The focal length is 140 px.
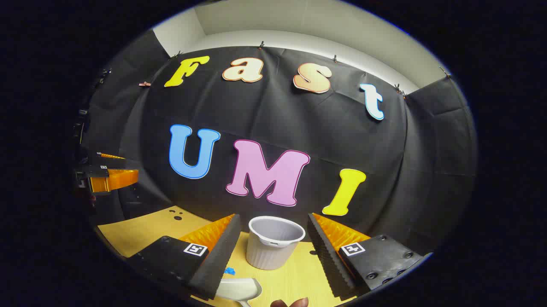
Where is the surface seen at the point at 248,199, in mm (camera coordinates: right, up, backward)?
(-133, -252, -667)

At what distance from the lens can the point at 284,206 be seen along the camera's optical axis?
65.4 centimetres

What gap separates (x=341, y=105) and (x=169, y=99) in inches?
42.00

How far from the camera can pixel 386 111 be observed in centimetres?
59.3

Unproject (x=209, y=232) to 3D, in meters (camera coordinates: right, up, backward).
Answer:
(-0.057, -0.075, -0.093)

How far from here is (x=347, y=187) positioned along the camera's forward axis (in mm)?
617

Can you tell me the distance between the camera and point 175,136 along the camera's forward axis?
2.089ft

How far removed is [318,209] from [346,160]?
1.044 ft

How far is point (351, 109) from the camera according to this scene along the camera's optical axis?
608mm

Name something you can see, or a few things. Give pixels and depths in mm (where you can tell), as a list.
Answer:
- white scoop-shaped dustpan (239, 289)
- white ribbed garbage bin (273, 243): 352 mm
- blue scrap (230, 270)

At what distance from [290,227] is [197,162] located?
59.9cm

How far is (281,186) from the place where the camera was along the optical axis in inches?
25.03

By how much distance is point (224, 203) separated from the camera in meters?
0.686

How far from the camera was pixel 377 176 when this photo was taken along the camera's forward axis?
611 millimetres

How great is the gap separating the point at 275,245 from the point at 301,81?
0.834 metres
